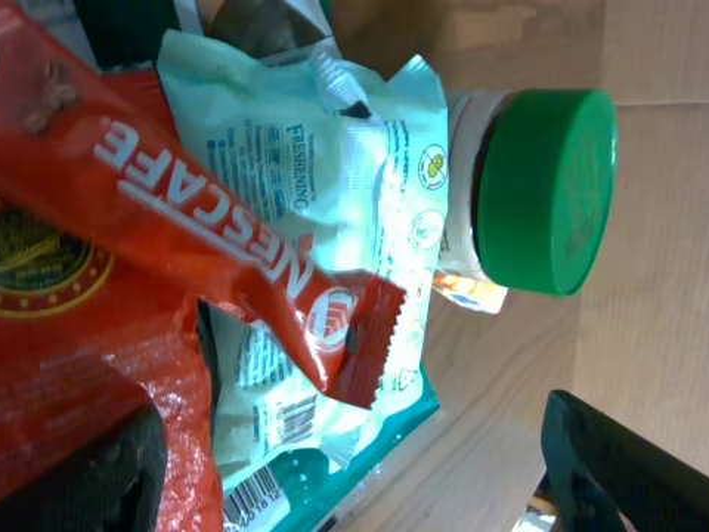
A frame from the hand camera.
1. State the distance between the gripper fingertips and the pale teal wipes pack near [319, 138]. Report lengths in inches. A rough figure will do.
3 inches
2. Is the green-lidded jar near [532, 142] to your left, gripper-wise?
no
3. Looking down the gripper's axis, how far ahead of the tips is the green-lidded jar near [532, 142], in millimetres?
67 millimetres
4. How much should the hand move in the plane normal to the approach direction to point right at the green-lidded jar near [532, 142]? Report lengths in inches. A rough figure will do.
right: 2 inches, up: 2 inches
